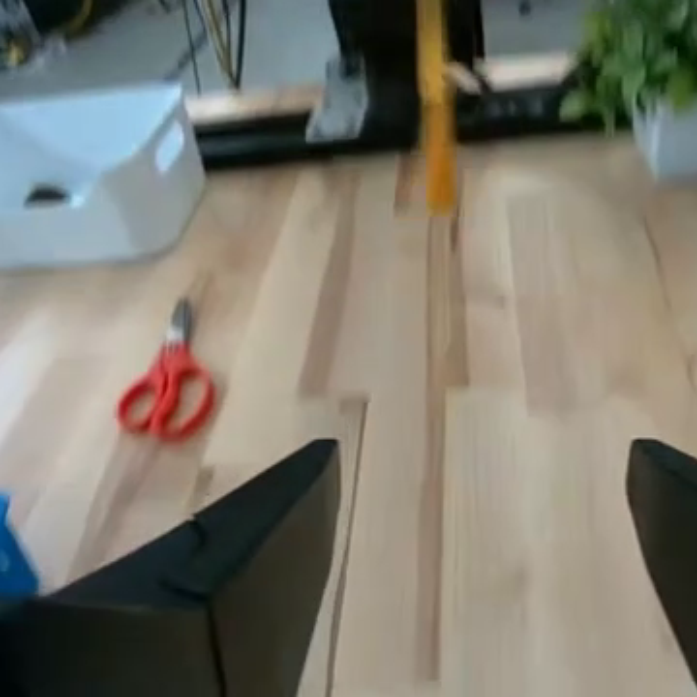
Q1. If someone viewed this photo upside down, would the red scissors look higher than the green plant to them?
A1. yes

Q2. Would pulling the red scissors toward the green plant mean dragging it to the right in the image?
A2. yes

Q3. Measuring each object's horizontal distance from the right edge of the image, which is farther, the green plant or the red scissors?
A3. the red scissors

